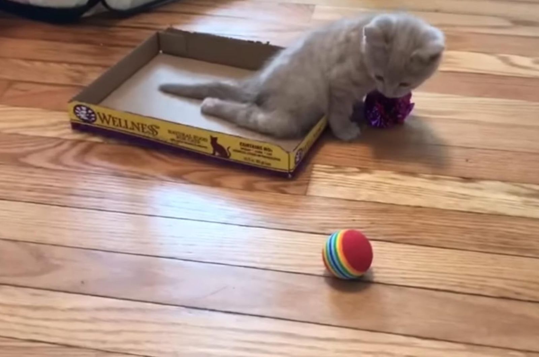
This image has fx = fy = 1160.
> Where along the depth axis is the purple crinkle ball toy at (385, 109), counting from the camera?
~44.5 inches
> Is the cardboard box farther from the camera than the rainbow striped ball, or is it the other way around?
the cardboard box
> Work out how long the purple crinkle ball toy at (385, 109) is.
~2.2 inches
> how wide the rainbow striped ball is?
~1.6 inches
